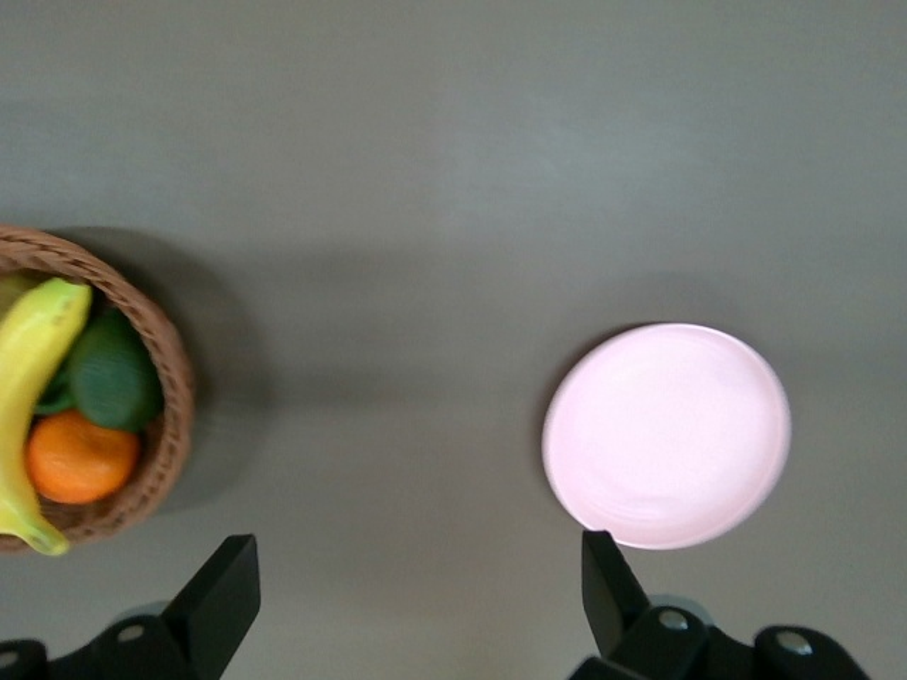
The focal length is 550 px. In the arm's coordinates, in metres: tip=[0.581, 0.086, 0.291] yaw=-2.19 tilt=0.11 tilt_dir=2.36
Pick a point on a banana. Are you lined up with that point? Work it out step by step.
Banana: at (43, 325)
Where the gripper would land: (446, 337)
Error right in the image ≈ -0.262 m
Error up in the image ≈ 0.030 m
Image right, in the arm's axes = (cos(yaw), sin(yaw)) = (cos(-2.19), sin(-2.19)) = (-0.580, -0.814)
Image up, in the arm's axes = (-sin(yaw), cos(yaw)) = (0.814, -0.580)
Move = error right · image right + error up · image up = -0.262 · (-0.580, -0.814) + 0.030 · (0.814, -0.580) = (0.176, 0.196) m
New position = tip + move = (0.581, 0.086) + (0.176, 0.196) = (0.757, 0.282) m
Length of the move = √(0.176² + 0.196²) = 0.263 m
Lined up (within 0.02 m)? 0.263 ≥ 0.02, so no
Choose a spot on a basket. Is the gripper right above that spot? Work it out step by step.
Basket: at (26, 248)
Where the gripper would land: (446, 337)
Error right in the image ≈ -0.280 m
Error up in the image ≈ 0.079 m
Image right, in the arm's axes = (cos(yaw), sin(yaw)) = (cos(-2.19), sin(-2.19)) = (-0.580, -0.814)
Image up, in the arm's axes = (-sin(yaw), cos(yaw)) = (0.814, -0.580)
Move = error right · image right + error up · image up = -0.280 · (-0.580, -0.814) + 0.079 · (0.814, -0.580) = (0.227, 0.182) m
New position = tip + move = (0.581, 0.086) + (0.227, 0.182) = (0.808, 0.268) m
Length of the move = √(0.227² + 0.182²) = 0.291 m
Lined up (within 0.02 m)? 0.291 ≥ 0.02, so no
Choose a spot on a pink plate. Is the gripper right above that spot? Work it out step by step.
Pink plate: at (666, 439)
Where the gripper would land: (446, 337)
Error right in the image ≈ 0.185 m
Error up in the image ≈ -0.091 m
Image right, in the arm's axes = (cos(yaw), sin(yaw)) = (cos(-2.19), sin(-2.19)) = (-0.580, -0.814)
Image up, in the arm's axes = (-sin(yaw), cos(yaw)) = (0.814, -0.580)
Move = error right · image right + error up · image up = 0.185 · (-0.580, -0.814) + (-0.091) · (0.814, -0.580) = (-0.181, -0.098) m
New position = tip + move = (0.581, 0.086) + (-0.181, -0.098) = (0.400, -0.012) m
Length of the move = √((-0.181)² + (-0.098)²) = 0.206 m
Lined up (within 0.02 m)? 0.206 ≥ 0.02, so no
